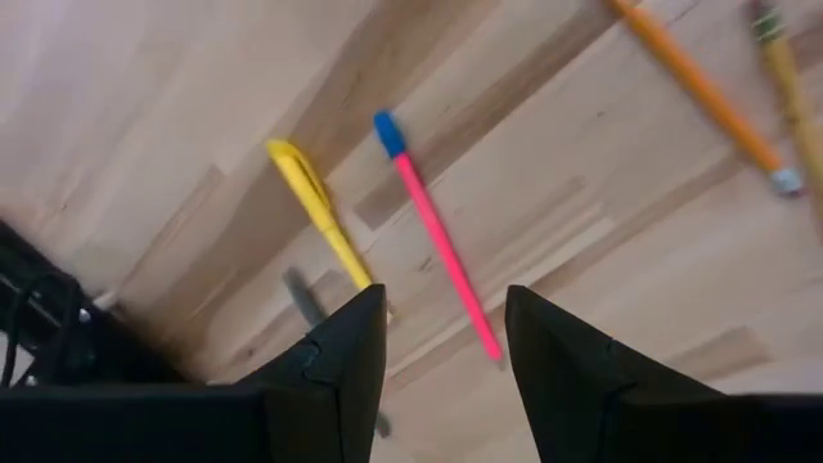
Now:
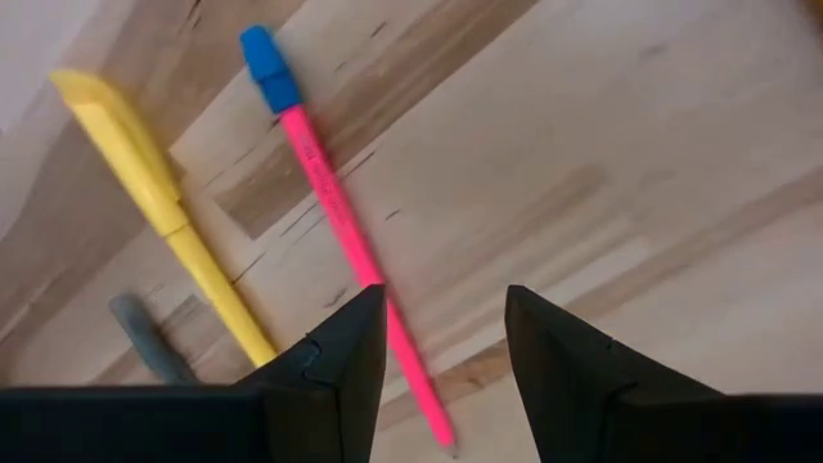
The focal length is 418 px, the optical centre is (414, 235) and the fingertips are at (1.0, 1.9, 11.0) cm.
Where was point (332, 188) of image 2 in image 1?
[422, 197]
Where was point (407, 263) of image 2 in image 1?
[468, 239]
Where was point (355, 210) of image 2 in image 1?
[436, 208]
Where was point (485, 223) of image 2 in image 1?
[513, 212]
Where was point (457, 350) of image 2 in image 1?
[501, 295]
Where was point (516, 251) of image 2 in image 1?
[534, 228]
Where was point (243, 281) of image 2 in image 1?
[366, 256]
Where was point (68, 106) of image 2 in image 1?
[272, 159]
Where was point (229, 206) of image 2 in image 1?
[359, 211]
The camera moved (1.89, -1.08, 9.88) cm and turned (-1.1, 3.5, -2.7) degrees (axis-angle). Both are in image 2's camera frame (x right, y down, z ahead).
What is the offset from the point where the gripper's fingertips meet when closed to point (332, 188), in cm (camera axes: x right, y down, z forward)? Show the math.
In image 1: (422, 197)
Lens distortion: small
With the camera's turn undone = (422, 197) rotated by (1.1, -3.5, 2.7) degrees = (398, 189)
Disparity in x = 398 - 332 = 66 px
Pixels from centre = 398 - 414 = -16 px
Depth = (focal length * move right - pixels from centre * move ahead) / disparity = (418 * 1.89 - (-16) * 9.88) / 66 = (790.02 - (-158.08)) / 66 = 948.1 / 66 = 14.4 cm
Right of the camera = (x - centre x) * depth / focal length = (332 - 414) * 14.4 / 418 = -2.8 cm
Down from the camera = (y - centre y) * depth / focal length = (188 - 235) * 14.4 / 418 = -1.6 cm
Offset = (right, down, depth) - fingertips = (-2.8, -1.6, 14.4) - (1.0, 1.9, 11.0) = (-3.8, -3.5, 3.4) cm
Would closing now pinch that exact spot? no
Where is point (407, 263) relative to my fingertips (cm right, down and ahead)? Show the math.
In image 1: (468, 239)
Lens distortion: small
With the camera's turn undone = (468, 239) rotated by (1.1, -3.5, 2.7) degrees = (442, 233)
Disparity in x = 442 - 407 = 35 px
Pixels from centre = 442 - 414 = 28 px
Depth = (focal length * move right - pixels from centre * move ahead) / disparity = (418 * 1.89 - 28 * 9.88) / 35 = (790.02 - 276.64) / 35 = 513.38 / 35 = 14.7 cm
Right of the camera = (x - centre x) * depth / focal length = (407 - 414) * 14.7 / 418 = -0.2 cm
Down from the camera = (y - centre y) * depth / focal length = (263 - 235) * 14.7 / 418 = 1.0 cm
Offset = (right, down, depth) - fingertips = (-0.2, 1.0, 14.7) - (1.0, 1.9, 11.0) = (-1.2, -0.9, 3.7) cm
Would closing now pinch that exact spot? no
